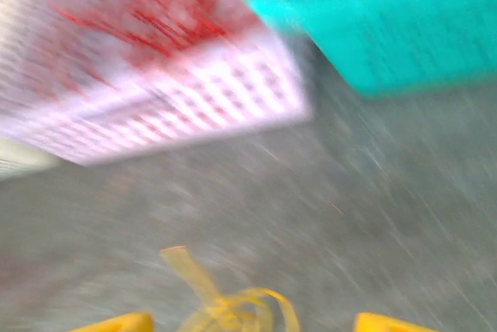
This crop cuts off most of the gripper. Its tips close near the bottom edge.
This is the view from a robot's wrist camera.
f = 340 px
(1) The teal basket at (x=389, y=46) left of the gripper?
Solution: no
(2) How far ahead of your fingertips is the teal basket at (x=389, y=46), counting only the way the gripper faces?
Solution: 11.1 cm
